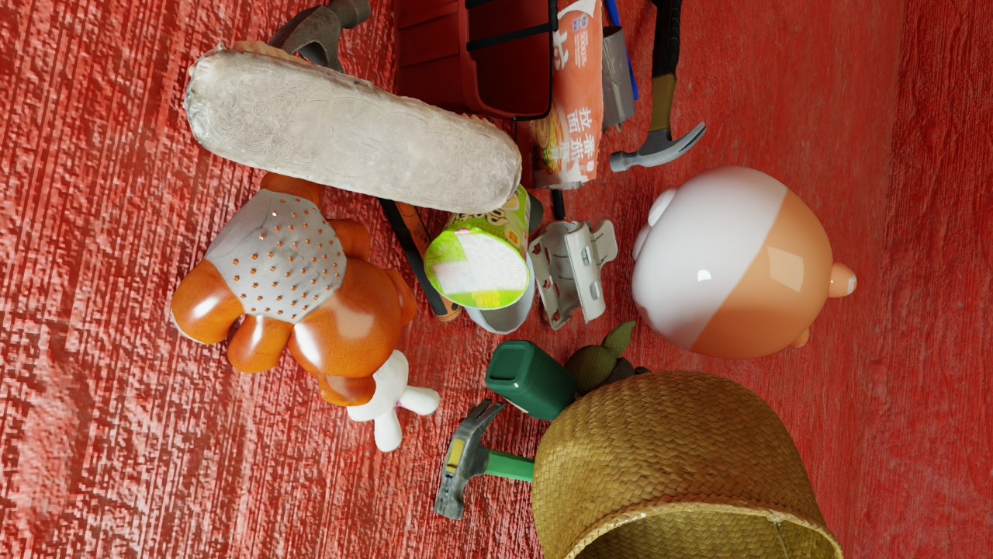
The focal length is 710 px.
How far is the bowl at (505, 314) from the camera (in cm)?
77.2
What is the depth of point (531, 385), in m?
0.791
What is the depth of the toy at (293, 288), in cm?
56.6
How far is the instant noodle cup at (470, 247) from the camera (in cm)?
68.3
